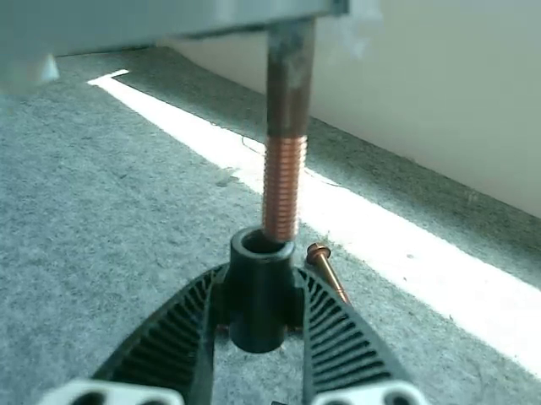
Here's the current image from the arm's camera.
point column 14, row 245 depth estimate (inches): 11.0
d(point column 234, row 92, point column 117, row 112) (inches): 7.3
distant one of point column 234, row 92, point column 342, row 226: point column 234, row 92
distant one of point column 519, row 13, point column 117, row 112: point column 117, row 112
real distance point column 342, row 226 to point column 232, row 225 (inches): 4.0
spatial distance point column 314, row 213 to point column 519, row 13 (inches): 10.8
